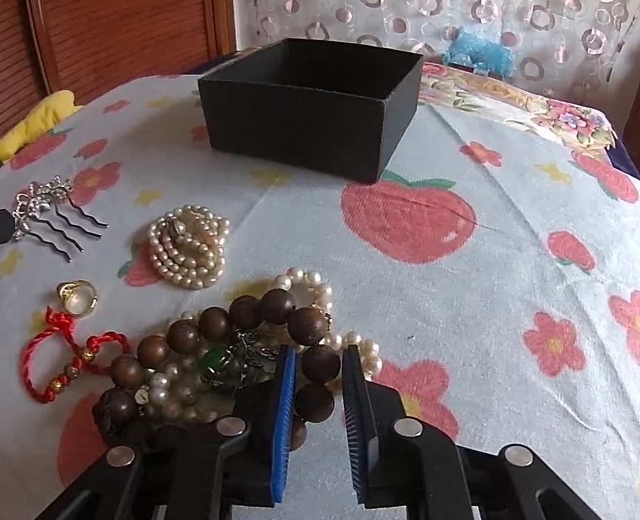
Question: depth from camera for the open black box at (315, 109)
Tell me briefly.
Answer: Approximately 195 mm.

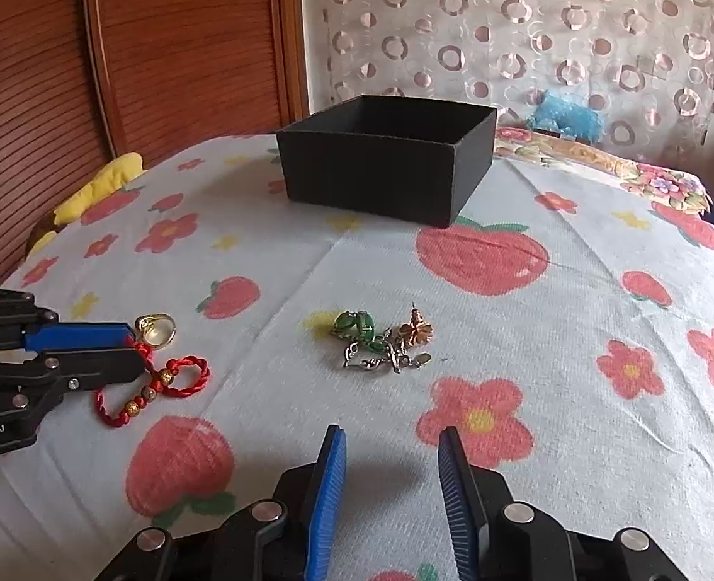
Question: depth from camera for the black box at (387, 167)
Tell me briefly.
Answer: Approximately 234 mm.

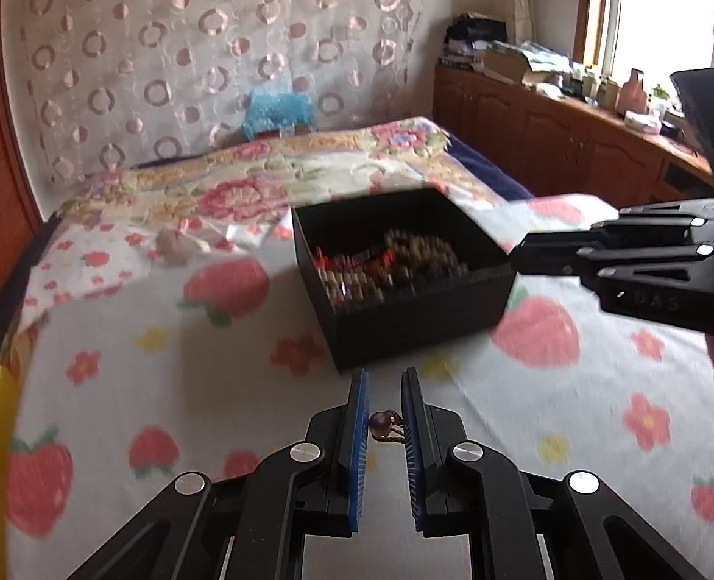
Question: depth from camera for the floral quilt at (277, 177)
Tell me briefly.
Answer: Approximately 1137 mm.

